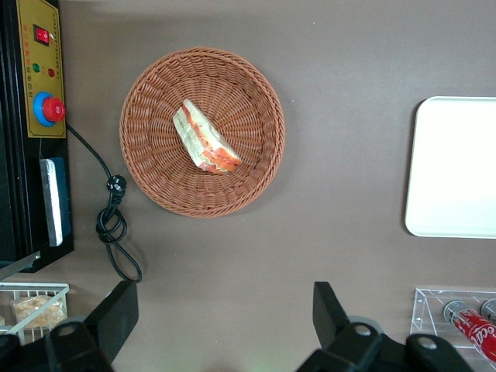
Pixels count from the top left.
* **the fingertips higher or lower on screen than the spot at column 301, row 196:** Lower
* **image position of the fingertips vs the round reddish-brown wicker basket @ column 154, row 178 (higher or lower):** Lower
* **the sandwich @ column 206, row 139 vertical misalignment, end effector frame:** Up: 8 centimeters
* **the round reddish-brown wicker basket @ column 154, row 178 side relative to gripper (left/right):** Left
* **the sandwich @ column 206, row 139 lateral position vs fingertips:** Left: 5 centimeters
